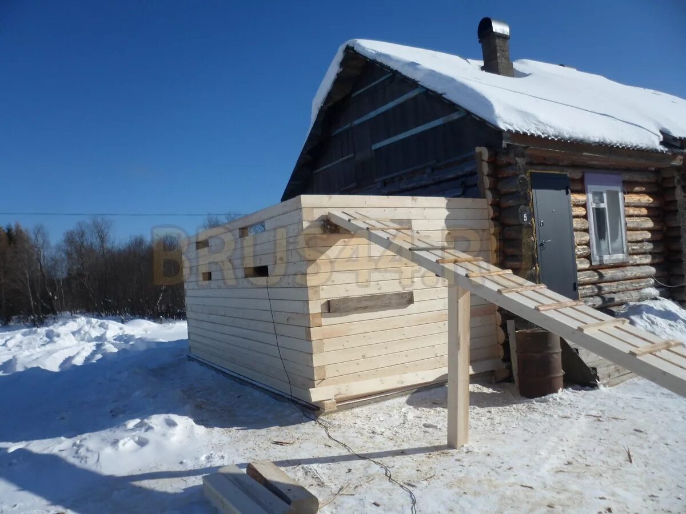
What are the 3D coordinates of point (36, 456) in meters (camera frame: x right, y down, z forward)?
(-3.27, 2.14, 5.03)

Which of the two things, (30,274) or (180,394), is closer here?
(180,394)

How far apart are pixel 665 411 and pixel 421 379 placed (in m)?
2.83

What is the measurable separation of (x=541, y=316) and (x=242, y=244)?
4.93 m

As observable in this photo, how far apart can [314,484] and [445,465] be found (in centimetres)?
118

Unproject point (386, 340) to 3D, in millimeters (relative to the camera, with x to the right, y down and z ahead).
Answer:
(566, 1097, 6164)

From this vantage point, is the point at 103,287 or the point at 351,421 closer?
the point at 351,421

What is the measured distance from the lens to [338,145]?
36.6ft

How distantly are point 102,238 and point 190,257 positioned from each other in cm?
2578

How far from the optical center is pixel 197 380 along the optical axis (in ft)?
27.4

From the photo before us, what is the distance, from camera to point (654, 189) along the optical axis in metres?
9.73

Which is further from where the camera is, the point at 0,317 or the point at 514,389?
the point at 0,317

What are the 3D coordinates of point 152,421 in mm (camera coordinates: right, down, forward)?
(-2213, 1920, 5477)

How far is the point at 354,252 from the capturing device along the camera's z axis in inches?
239

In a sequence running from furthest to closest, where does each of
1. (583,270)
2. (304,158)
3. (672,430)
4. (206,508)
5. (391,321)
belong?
(304,158)
(583,270)
(391,321)
(672,430)
(206,508)

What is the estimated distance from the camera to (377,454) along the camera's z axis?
459 centimetres

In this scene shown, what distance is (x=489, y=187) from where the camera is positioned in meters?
7.31

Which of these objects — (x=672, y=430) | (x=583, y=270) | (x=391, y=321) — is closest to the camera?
(x=672, y=430)

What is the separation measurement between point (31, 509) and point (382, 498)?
291 cm

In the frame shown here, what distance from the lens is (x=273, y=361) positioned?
669 cm

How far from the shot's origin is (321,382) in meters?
5.70

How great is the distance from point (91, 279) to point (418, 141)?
27.5 m

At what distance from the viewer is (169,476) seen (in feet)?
14.5
